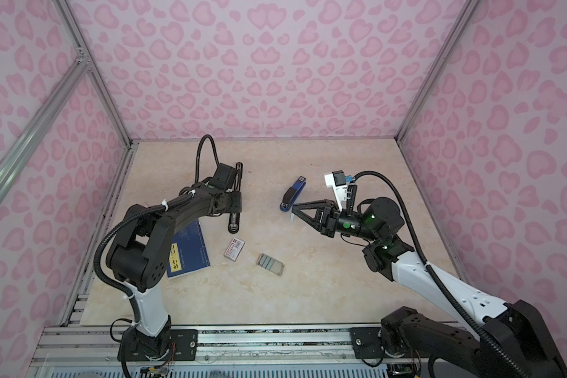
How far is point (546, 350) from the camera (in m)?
0.414
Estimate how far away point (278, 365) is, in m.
0.722
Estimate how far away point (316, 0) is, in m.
0.856
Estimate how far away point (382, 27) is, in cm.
91.3
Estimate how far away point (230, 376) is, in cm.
70.7
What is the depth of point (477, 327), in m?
0.418
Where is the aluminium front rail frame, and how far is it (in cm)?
(327, 352), 73.5 cm
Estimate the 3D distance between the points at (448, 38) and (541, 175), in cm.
49.7
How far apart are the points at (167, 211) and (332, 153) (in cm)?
83.1
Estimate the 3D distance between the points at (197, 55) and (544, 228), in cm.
106.7
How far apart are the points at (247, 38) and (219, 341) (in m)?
0.904
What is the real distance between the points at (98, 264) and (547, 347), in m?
0.682
